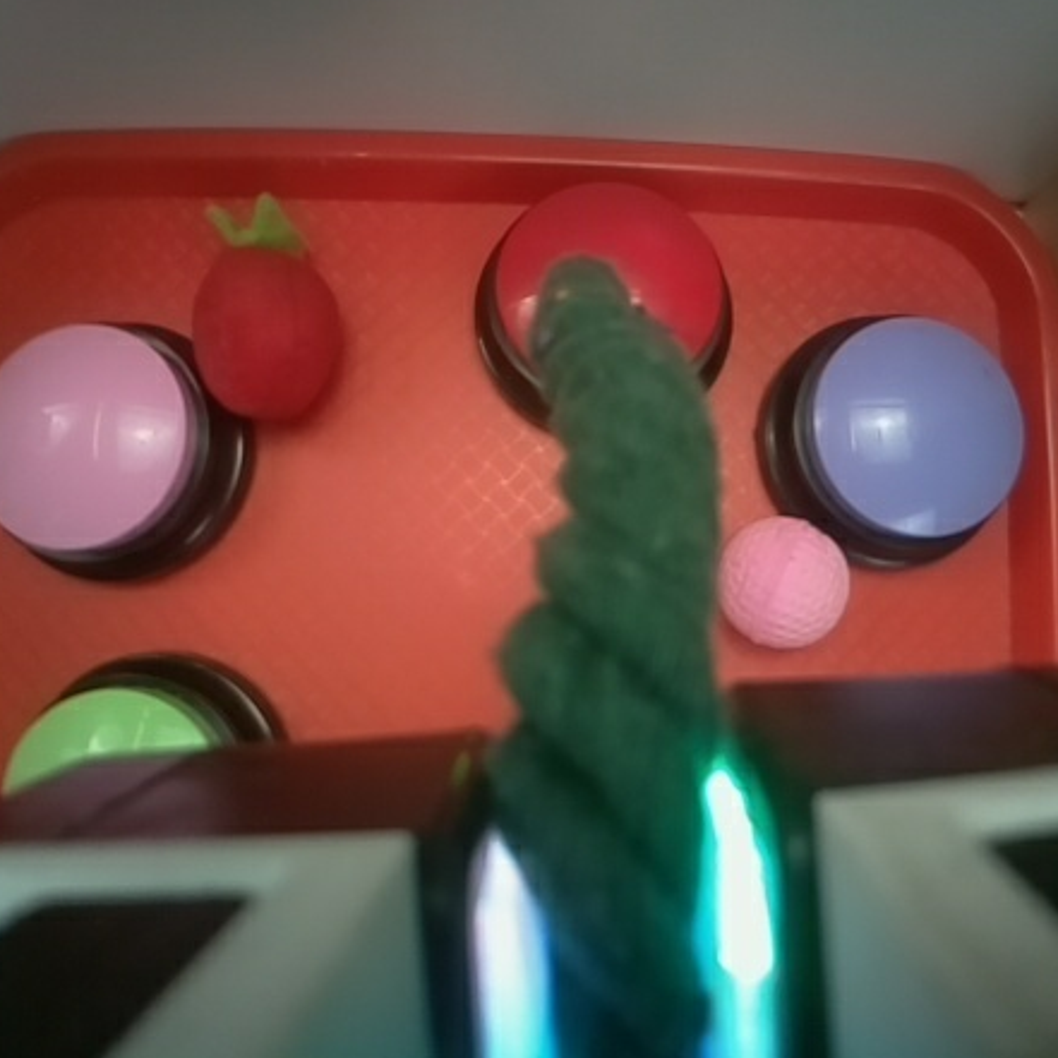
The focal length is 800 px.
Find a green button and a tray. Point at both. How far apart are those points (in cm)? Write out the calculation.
Green button: pixel (113, 720), depth ≈ 21.9 cm
Tray: pixel (370, 576), depth ≈ 25.8 cm
Offset in the image plane ≈ 7.4 cm
Depth offset = 25.8 − 21.9 = 3.9 cm
Straight-line distance = √(offset in the image plane² + depth offset²) = √(7.4² + 3.9²) = 8.4 cm
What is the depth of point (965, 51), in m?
0.227
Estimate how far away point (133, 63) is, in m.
0.233
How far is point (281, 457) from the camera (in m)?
0.260
